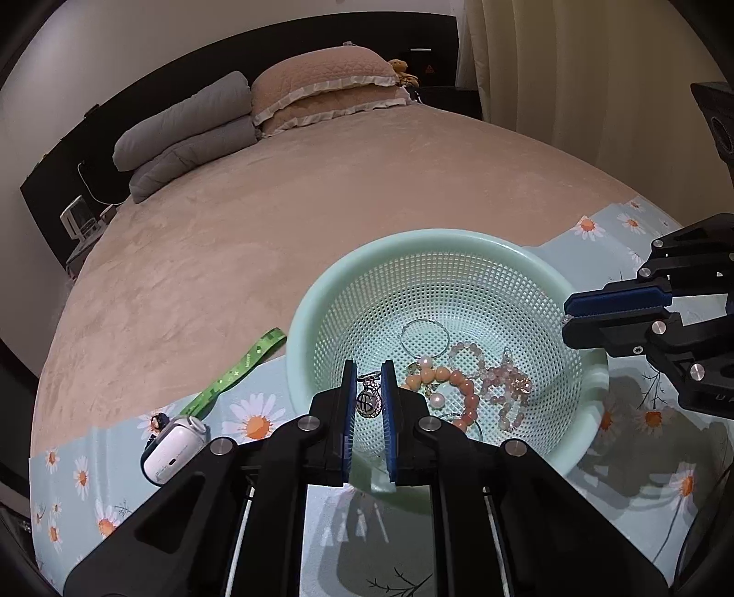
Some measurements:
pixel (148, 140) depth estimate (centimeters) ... 72.8
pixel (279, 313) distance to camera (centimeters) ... 28.5
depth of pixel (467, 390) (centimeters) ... 20.5
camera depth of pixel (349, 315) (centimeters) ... 22.5
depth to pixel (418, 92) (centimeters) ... 119.8
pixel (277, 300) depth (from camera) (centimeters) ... 30.0
